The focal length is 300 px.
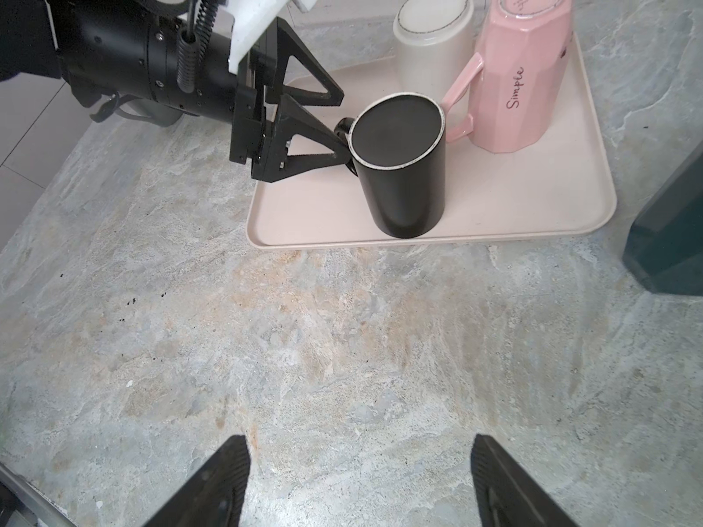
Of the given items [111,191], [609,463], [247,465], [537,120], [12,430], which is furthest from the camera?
[111,191]

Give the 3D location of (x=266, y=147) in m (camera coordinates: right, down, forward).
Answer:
(-0.073, -0.092, 0.262)

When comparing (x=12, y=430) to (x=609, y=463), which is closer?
(x=609, y=463)

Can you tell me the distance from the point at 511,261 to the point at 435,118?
0.473ft

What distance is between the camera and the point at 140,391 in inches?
13.63

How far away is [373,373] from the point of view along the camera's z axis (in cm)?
27.8

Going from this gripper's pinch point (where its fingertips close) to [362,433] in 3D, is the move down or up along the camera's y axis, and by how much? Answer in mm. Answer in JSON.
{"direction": "down", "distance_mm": 88}

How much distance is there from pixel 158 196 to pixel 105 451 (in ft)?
1.10

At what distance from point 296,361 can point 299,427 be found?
0.06 meters

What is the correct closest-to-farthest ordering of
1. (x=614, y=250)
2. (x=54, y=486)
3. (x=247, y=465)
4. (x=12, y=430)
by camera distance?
1. (x=247, y=465)
2. (x=614, y=250)
3. (x=54, y=486)
4. (x=12, y=430)

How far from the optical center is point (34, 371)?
1.343 ft

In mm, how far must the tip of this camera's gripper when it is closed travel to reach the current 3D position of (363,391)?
190

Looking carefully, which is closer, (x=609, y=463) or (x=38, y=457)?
(x=609, y=463)

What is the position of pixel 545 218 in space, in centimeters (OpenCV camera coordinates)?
(19.0, -4.0, 28.7)

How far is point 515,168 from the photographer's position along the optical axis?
31.8 cm

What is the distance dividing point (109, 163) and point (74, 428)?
0.43 meters

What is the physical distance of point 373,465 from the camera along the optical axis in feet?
0.81

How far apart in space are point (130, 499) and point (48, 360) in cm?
24.4

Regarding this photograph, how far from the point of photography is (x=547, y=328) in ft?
0.82

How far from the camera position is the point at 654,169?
0.918 feet

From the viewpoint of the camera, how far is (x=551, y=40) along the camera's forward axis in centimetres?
24.0

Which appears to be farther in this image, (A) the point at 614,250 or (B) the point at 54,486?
(B) the point at 54,486

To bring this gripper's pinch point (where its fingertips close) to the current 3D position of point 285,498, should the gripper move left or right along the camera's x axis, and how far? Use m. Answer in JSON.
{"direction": "left", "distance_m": 0.062}

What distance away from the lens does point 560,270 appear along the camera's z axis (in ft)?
0.88

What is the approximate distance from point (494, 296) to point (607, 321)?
3.50 inches

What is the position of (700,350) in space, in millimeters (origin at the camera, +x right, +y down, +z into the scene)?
(267, 62, 215)

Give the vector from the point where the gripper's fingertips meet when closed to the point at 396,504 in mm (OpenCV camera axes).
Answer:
(33, 127, 138)
